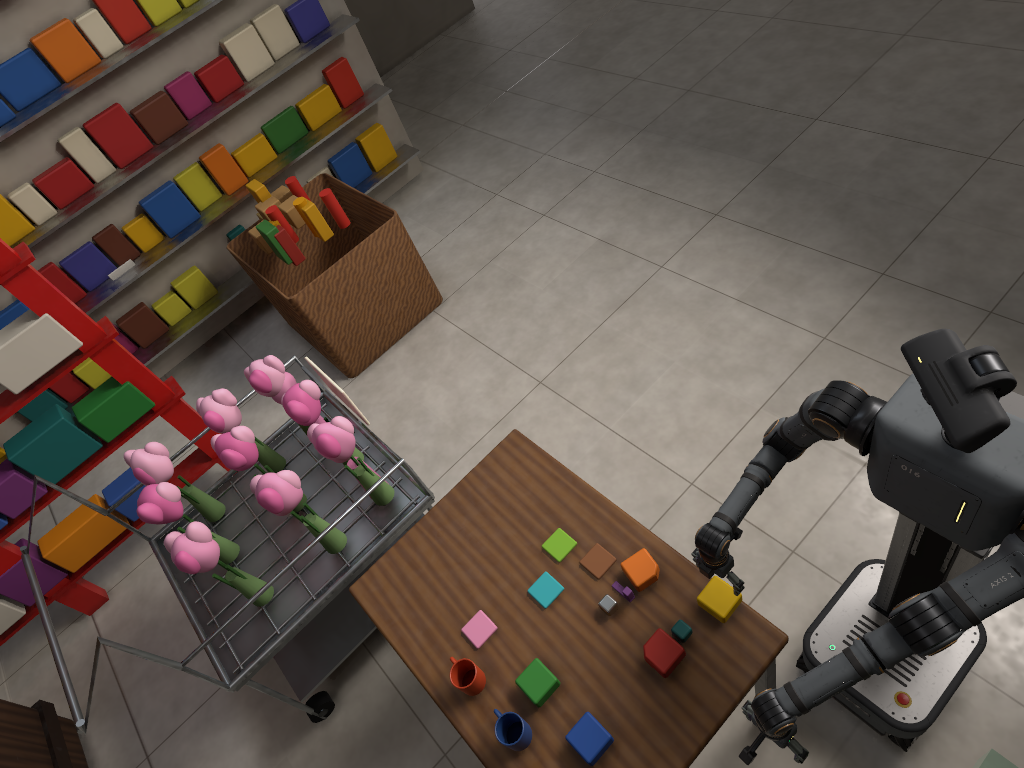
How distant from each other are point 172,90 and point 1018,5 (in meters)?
5.25

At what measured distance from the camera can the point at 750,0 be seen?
5.36m

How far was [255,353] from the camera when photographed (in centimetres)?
450.4

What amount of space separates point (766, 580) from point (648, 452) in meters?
0.77

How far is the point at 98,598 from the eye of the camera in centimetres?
354.2

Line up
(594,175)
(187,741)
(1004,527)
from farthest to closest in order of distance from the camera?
(594,175) > (187,741) > (1004,527)

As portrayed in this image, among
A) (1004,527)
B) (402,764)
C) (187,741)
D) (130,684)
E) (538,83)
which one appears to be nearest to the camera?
(1004,527)

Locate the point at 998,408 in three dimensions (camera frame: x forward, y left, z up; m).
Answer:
(1.024, -0.740, -0.037)

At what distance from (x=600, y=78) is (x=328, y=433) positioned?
13.796ft

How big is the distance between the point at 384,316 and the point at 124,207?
5.418 feet

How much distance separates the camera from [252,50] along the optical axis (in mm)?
3951

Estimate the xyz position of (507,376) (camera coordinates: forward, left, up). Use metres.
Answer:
(3.702, 0.025, 0.041)

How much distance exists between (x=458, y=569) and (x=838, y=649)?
1.27 metres

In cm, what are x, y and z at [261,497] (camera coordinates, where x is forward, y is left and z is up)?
(217.7, 81.0, -36.7)

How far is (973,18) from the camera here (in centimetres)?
437.9

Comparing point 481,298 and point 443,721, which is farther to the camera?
point 481,298

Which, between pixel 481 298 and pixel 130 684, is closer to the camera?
pixel 130 684

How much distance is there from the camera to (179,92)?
383.2 centimetres

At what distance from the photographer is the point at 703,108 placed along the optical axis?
4667 mm

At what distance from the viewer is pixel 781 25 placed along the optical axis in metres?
5.01

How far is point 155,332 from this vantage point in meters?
4.34

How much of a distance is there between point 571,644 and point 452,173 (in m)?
4.02
